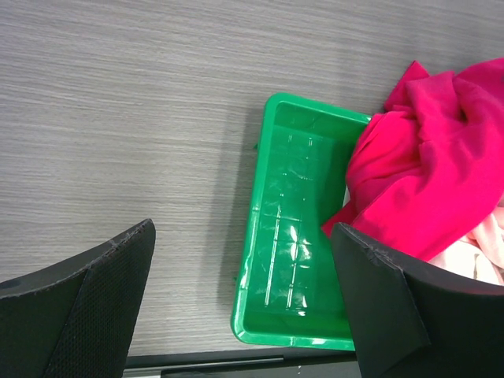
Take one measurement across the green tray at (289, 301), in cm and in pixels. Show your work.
Physical size ≈ 24.5 cm
Opposite edges: (292, 345), (309, 100)
Size in the image = √((309 - 292)² + (345 - 100)²) = 246 px
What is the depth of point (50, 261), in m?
0.306
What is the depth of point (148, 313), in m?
0.322
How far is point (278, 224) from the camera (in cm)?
36.1
